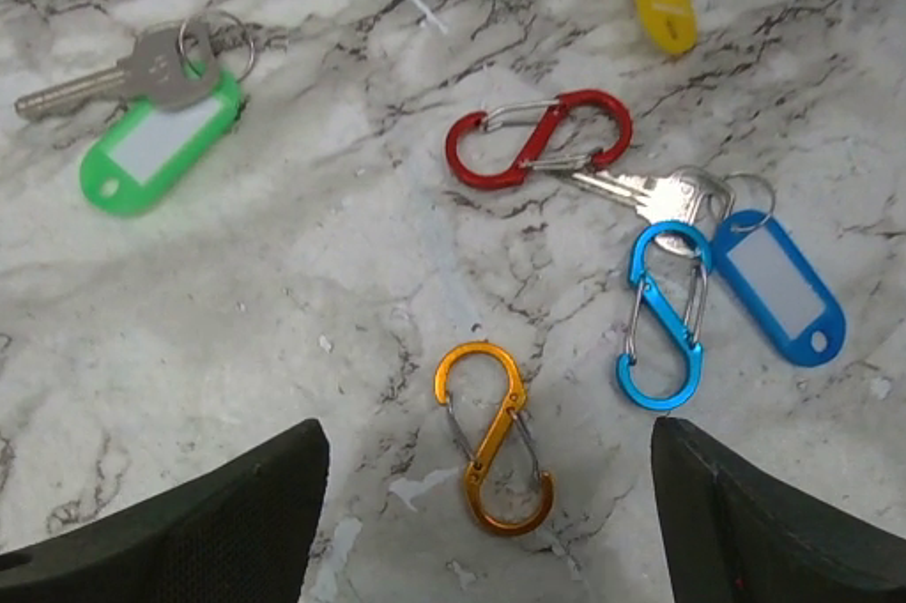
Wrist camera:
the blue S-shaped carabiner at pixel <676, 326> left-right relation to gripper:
Right.
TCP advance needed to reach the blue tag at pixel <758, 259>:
6 centimeters.
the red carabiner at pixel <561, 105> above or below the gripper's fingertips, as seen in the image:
Above.
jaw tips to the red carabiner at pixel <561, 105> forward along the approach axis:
9 centimeters.
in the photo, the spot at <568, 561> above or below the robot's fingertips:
Below.
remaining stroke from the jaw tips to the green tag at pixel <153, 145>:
7 centimeters.
